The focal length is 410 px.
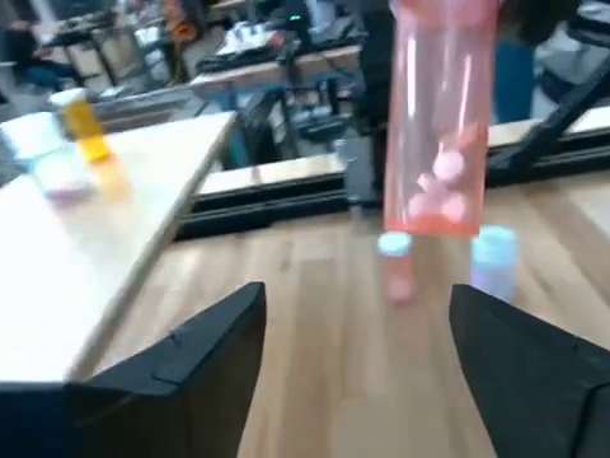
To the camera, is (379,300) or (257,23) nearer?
(379,300)

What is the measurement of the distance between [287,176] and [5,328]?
450mm

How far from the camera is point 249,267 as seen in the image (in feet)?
1.47

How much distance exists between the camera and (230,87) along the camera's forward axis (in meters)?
1.42

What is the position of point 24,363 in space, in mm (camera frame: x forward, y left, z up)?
(173, 114, -55)

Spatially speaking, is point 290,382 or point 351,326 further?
point 351,326

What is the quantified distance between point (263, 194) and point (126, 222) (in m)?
0.29

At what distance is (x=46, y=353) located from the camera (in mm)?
176

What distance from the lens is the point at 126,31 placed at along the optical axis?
4828 millimetres

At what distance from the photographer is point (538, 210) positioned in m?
0.42

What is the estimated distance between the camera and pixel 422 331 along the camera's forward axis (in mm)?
322

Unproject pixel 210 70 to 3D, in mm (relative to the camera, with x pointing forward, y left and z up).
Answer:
(1509, 339, 571)

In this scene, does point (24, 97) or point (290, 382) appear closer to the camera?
point (290, 382)

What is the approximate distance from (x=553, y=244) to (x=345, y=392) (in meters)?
0.24

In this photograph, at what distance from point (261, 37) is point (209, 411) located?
1719 mm

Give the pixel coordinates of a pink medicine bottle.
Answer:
(440, 121)

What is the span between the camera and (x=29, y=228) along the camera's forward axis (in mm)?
288

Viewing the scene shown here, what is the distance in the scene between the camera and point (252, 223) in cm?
51.2
